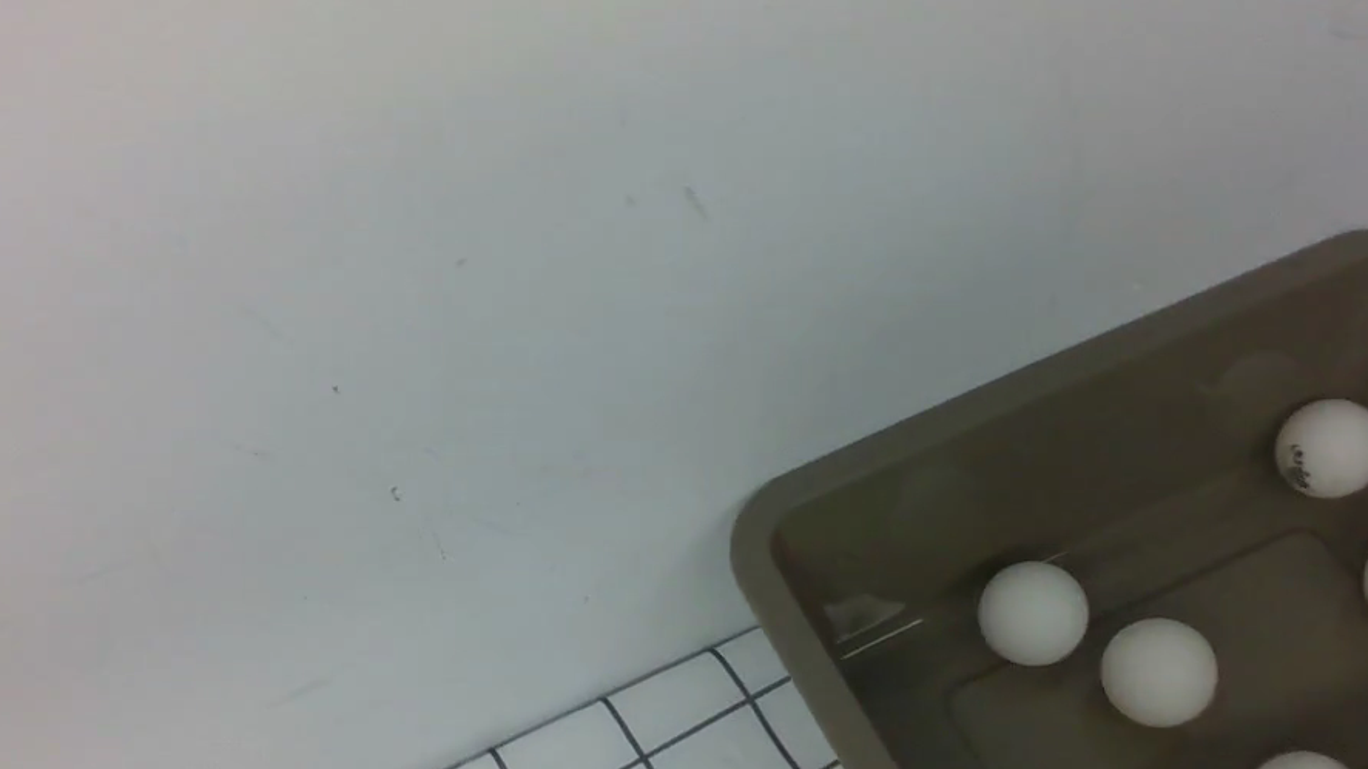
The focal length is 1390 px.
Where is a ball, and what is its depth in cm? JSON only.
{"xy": [1162, 671], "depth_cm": 50.8}
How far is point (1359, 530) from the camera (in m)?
0.568
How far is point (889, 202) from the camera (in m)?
0.398
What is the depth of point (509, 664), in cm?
50.0
